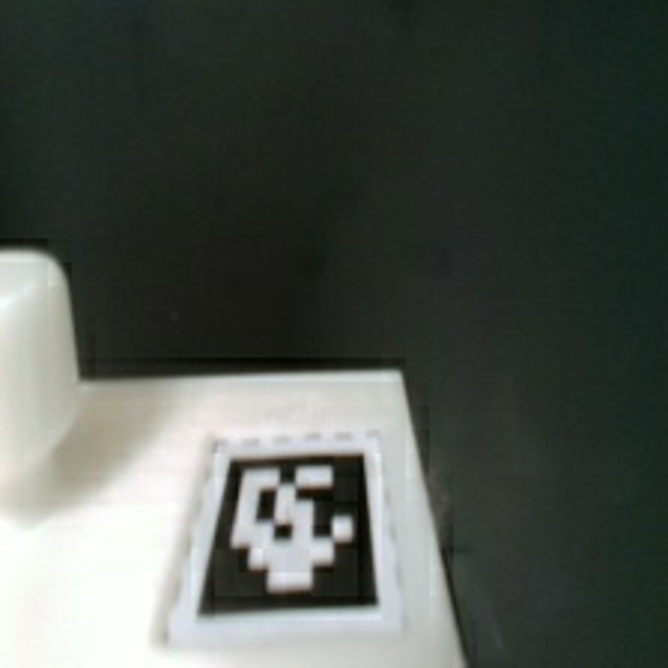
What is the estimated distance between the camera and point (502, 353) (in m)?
0.138

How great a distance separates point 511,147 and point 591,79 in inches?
0.88

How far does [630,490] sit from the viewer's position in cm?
14.7

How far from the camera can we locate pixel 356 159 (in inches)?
4.98

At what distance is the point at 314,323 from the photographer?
0.442ft

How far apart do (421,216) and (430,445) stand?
0.040 metres

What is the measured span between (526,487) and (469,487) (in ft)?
0.058

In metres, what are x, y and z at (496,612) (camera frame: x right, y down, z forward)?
(0.052, 0.052, 0.155)

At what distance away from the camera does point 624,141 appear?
0.416 feet

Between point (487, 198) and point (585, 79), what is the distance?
0.030m

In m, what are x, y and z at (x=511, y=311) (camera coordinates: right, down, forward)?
(0.049, -0.003, 0.135)

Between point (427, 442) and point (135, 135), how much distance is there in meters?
0.095

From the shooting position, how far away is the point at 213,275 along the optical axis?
0.132 meters

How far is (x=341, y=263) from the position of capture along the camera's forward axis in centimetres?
13.2

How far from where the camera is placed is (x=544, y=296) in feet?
0.442

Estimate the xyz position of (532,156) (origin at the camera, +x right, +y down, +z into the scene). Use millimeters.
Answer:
(52, -26, 127)

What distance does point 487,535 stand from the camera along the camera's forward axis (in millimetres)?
149

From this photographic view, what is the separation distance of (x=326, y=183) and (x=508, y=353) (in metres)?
0.060
